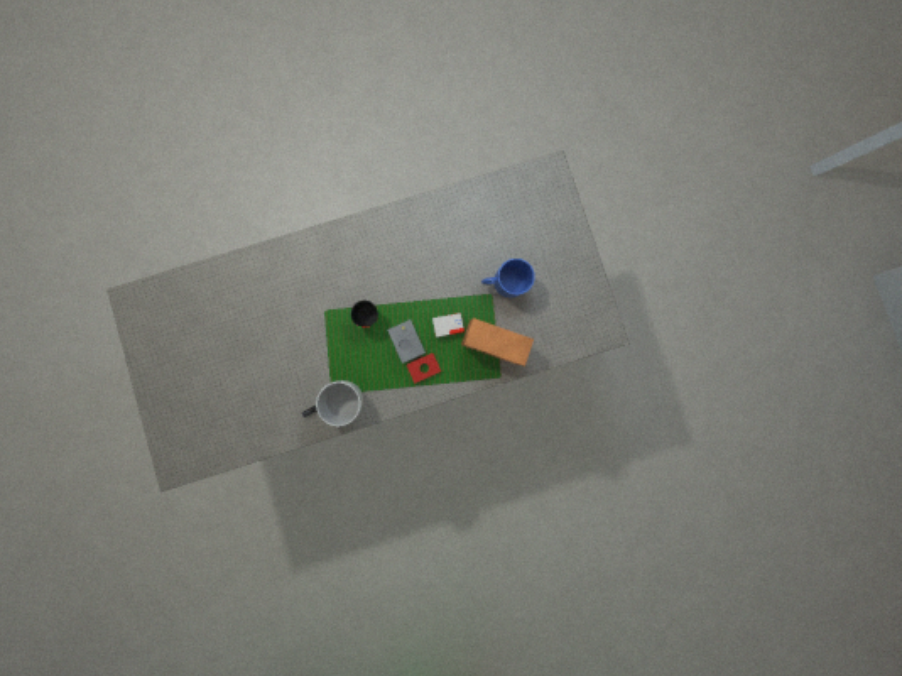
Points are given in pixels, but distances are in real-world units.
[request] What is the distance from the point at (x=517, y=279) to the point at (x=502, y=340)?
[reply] 18.5 cm.
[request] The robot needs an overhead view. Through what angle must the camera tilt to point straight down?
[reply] 3 deg.
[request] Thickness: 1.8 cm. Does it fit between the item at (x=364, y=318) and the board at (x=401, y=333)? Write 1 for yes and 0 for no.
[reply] 1
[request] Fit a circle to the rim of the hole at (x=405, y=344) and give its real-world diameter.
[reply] 2.9 cm.
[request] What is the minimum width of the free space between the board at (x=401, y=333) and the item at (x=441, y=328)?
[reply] 3.9 cm.
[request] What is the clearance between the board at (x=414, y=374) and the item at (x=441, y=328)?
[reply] 3.8 cm.
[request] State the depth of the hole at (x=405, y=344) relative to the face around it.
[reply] 0.8 cm.
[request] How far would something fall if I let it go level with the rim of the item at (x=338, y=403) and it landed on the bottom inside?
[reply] 7.9 cm.
